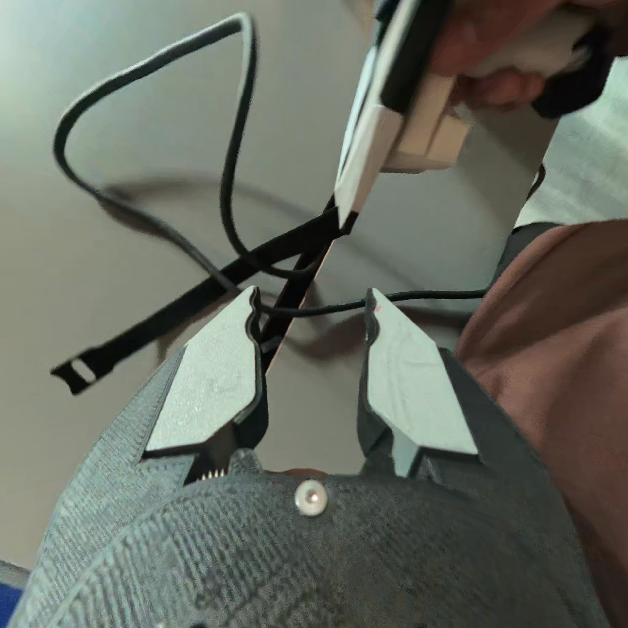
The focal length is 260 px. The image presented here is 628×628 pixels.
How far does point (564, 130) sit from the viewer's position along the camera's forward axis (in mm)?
1125

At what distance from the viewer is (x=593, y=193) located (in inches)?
44.41

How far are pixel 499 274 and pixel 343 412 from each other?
19.9cm

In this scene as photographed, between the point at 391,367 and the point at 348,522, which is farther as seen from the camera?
the point at 391,367

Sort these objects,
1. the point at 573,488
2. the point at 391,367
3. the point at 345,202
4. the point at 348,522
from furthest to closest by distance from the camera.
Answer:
the point at 345,202 → the point at 573,488 → the point at 391,367 → the point at 348,522

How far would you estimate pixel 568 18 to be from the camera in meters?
0.126

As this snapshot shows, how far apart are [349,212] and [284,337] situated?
12.2cm

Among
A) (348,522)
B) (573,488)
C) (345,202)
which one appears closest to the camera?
(348,522)

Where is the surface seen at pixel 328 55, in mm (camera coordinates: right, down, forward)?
(14, -249, 254)

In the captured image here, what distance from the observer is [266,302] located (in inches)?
9.16

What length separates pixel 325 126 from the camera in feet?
0.819

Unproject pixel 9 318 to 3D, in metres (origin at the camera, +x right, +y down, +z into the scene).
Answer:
(-0.237, 0.003, 0.205)

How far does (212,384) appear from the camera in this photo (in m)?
0.077

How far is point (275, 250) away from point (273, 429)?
0.150m

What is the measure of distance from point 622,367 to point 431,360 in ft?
0.317

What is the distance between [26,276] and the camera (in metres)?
0.208

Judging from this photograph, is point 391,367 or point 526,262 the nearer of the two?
point 391,367

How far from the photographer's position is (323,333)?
23.8 centimetres

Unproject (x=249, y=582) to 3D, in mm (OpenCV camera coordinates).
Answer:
(-10, 41, 40)

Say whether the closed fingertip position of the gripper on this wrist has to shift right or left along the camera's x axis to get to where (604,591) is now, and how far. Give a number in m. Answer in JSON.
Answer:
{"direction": "right", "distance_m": 0.102}

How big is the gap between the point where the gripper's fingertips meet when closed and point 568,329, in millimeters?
151

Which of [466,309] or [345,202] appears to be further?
[466,309]

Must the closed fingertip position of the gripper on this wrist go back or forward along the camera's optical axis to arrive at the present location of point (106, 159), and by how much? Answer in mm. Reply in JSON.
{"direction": "forward", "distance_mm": 69}

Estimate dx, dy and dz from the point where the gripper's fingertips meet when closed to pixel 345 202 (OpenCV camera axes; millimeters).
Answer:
(19, -51, 3)

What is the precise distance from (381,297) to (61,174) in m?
0.278

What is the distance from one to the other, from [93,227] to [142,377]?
0.428 feet

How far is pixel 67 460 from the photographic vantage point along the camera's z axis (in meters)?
0.205
